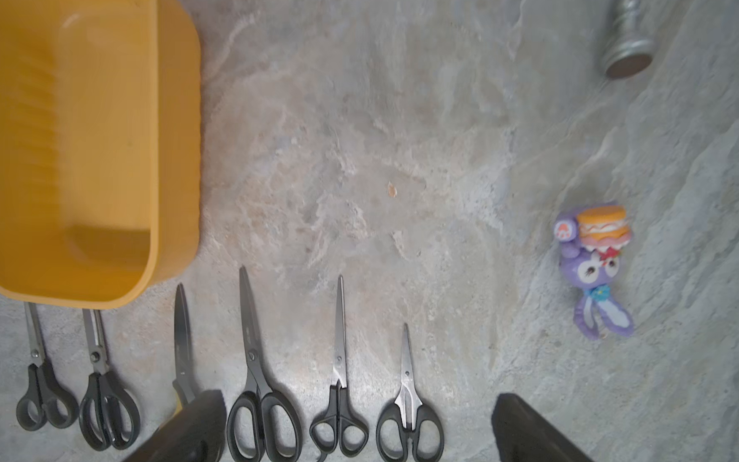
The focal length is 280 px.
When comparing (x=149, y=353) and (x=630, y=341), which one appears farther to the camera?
(x=149, y=353)

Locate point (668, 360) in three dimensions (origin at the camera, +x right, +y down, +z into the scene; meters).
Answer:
(0.238, 0.096, 0.233)

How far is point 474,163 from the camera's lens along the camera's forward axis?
23.8 cm

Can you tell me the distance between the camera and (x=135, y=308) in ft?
0.88

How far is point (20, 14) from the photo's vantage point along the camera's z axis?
0.738 feet

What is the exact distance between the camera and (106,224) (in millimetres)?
264

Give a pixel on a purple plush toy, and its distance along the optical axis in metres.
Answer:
(596,272), 0.207 metres

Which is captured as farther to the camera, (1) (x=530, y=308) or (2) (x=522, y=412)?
(1) (x=530, y=308)

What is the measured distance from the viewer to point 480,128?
9.29 inches

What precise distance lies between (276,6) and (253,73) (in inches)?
2.15

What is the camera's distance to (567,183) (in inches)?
9.17

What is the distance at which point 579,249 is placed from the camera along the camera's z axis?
0.21 m

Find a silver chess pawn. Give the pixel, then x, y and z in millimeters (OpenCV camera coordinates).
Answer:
[626, 40], at (171, -118, 203)

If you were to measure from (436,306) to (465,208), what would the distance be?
8.1cm

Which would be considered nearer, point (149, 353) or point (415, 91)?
point (415, 91)

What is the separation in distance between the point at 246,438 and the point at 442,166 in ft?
0.98

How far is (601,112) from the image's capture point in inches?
9.00

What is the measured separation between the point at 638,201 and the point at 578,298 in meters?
0.08

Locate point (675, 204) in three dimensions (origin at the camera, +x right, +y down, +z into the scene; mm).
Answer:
(232, -18, 227)
